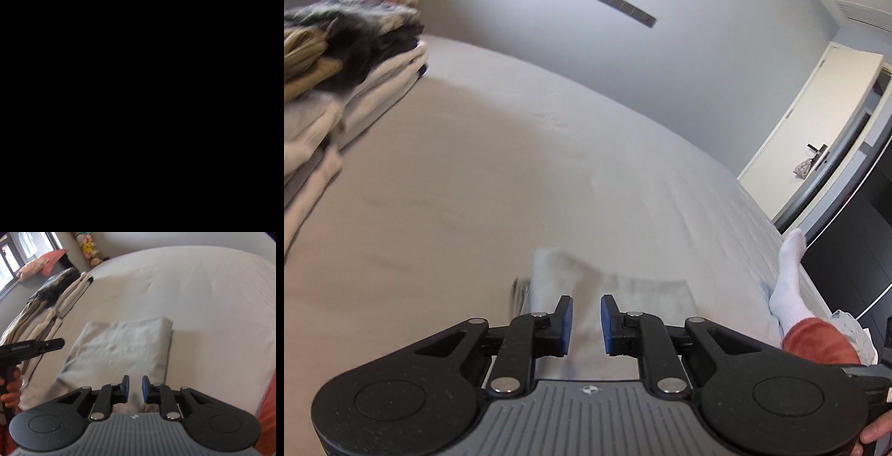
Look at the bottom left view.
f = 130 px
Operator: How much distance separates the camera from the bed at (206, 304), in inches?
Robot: 12.1 in
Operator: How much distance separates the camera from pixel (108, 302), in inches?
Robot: 18.1 in
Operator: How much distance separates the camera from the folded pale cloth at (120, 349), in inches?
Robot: 10.0 in
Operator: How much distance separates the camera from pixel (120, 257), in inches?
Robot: 38.0 in
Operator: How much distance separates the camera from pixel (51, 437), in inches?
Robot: 1.4 in
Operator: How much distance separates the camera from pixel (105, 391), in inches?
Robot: 3.3 in
